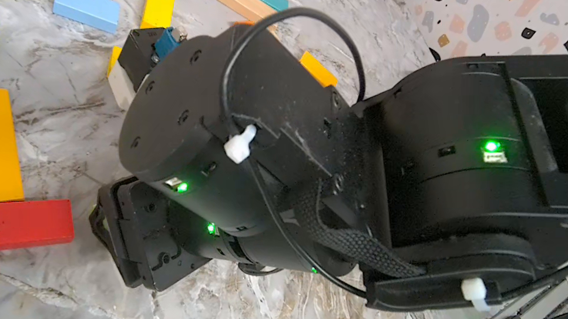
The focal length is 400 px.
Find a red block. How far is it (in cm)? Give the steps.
Position in the image: (19, 224)
Edges: (24, 201), (29, 246)
Size in pixels = √((29 − 24)² + (246 − 201)²) = 45 px
Actual size ≈ 3.2 cm
Distance from the camera = focal length × actual size ÷ size in pixels = 400 × 3.2 ÷ 45 = 28.4 cm
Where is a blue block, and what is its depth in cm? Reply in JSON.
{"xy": [81, 6], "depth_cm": 38.1}
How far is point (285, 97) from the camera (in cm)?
14.1
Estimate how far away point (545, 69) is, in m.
0.15
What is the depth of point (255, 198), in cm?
15.3
